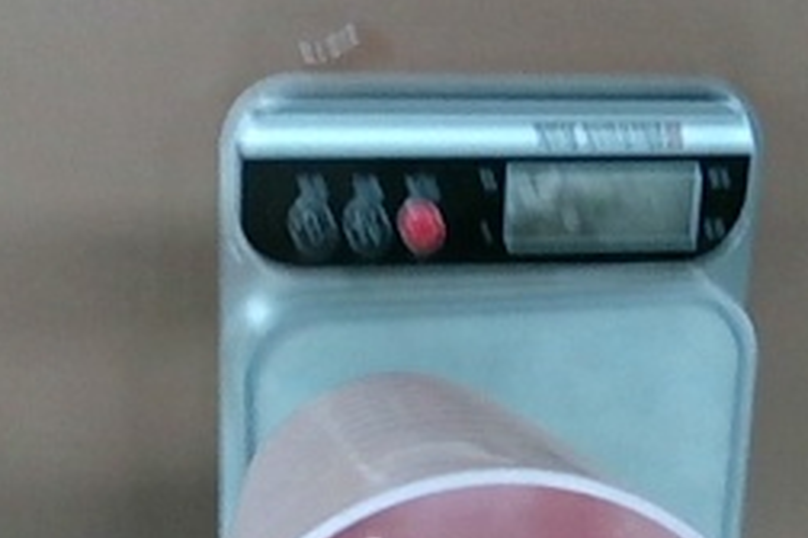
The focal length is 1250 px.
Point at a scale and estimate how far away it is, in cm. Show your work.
Pixel: (533, 241)
Edges: (223, 309), (748, 318)
Size in pixels = sqrt((748 - 223)**2 + (318 - 309)**2) = 525 px
Real size ~ 14.0 cm
Distance = focal length * real size / size in pixels = 1250 * 14.0 / 525 = 33.3 cm
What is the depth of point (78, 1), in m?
0.322
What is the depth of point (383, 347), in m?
0.322
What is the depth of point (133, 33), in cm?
32.6
